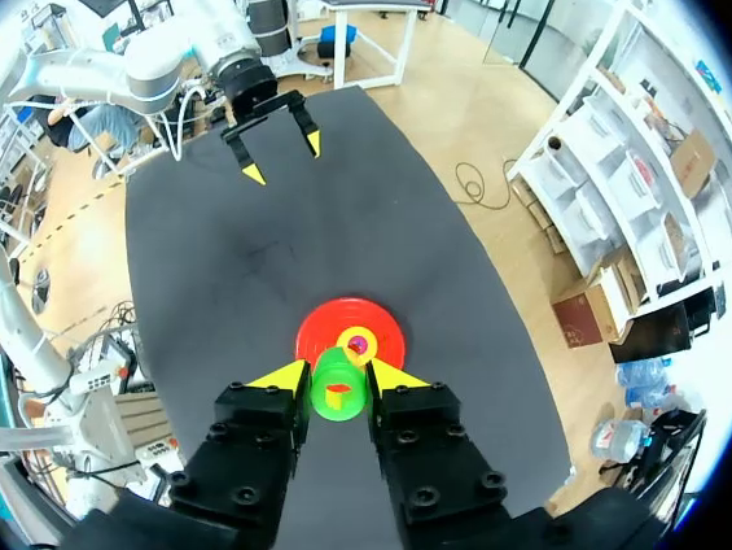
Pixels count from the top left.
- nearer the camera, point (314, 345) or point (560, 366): point (314, 345)
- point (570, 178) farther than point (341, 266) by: 649 mm
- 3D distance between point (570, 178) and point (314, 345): 1529 mm
